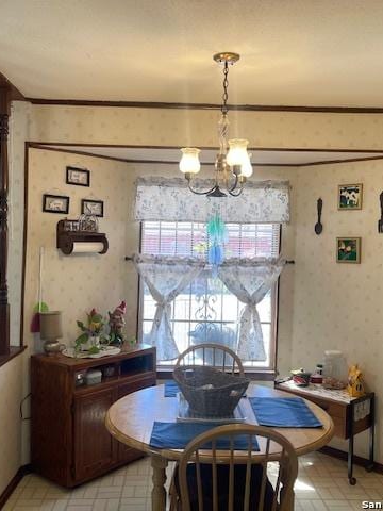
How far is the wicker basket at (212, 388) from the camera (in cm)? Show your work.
Edge pixels: (176, 382), (249, 382)
True size ≈ 35.8 cm
Apparent size = 249 - 176 = 73 px
Focal length ≈ 450 px
Depth = focal length × true size / apparent size = 450 × 35.8 / 73 = 220.7 cm
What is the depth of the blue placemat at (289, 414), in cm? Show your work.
Edge pixels: (249, 398), (322, 426)
True size ≈ 41.1 cm
Apparent size = √((322 - 249)² + (426 - 398)²) = 78 px
Depth = focal length × true size / apparent size = 450 × 41.1 / 78 = 237.1 cm
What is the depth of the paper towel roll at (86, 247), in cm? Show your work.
Edge pixels: (73, 247), (103, 248)
True size ≈ 23.1 cm
Apparent size = √((103 - 73)² + (248 - 247)²) = 30 px
Depth = focal length × true size / apparent size = 450 × 23.1 / 30 = 346.5 cm
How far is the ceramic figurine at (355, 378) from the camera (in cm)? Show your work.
Edge pixels: (353, 364), (357, 397)
True size ≈ 24.3 cm
Apparent size = √((357 - 353)² + (397 - 364)²) = 33 px
Depth = focal length × true size / apparent size = 450 × 24.3 / 33 = 331.4 cm
